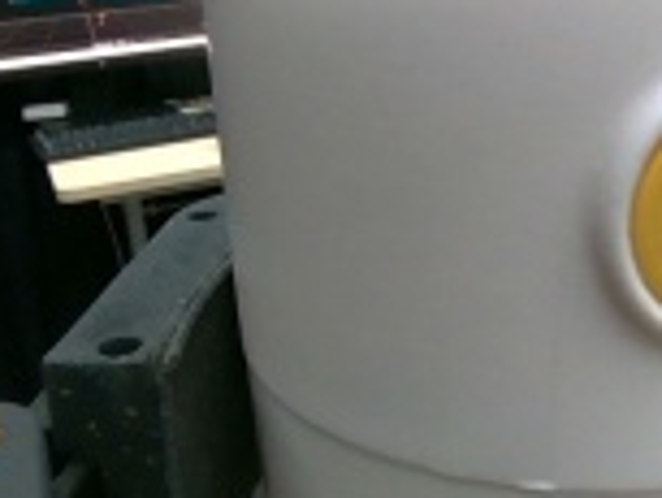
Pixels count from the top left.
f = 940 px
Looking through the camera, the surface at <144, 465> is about three inches away.
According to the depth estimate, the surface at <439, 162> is two inches from the camera.
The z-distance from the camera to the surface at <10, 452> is three inches.
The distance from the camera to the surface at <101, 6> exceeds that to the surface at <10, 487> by fifty-eight inches.
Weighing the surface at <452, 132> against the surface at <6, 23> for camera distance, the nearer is the surface at <452, 132>.
